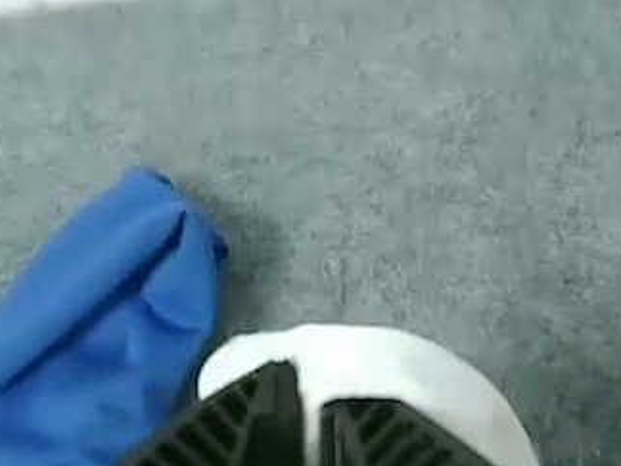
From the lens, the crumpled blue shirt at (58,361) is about 0.344 meters away.
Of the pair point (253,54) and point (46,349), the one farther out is point (253,54).
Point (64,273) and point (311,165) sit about 0.133 meters from each other.
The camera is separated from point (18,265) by 0.430 meters.
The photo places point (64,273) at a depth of 0.348 meters.
